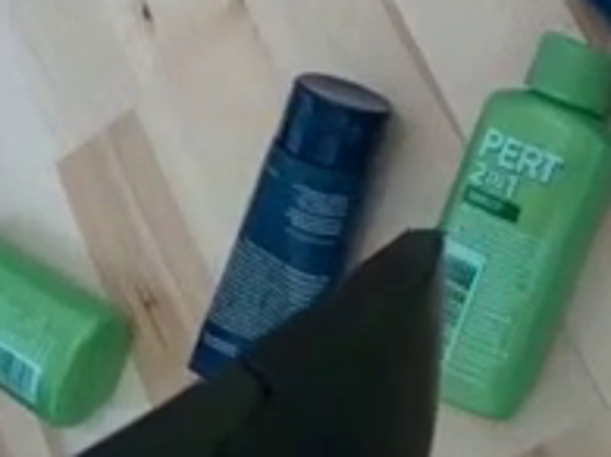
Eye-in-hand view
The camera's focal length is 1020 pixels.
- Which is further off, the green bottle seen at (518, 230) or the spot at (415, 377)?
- The green bottle seen at (518, 230) lies farther out.
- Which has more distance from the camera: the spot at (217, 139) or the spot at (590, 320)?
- The spot at (217, 139), it's more distant.
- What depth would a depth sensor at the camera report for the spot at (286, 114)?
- The camera is 0.285 m from the spot at (286, 114).
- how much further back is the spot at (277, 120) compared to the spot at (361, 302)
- 0.230 m behind.
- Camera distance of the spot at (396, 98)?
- Somewhere near 0.298 m.
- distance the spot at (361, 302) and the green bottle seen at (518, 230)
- roughly 0.170 m
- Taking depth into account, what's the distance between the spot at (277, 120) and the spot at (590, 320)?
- About 0.114 m, straight-line.
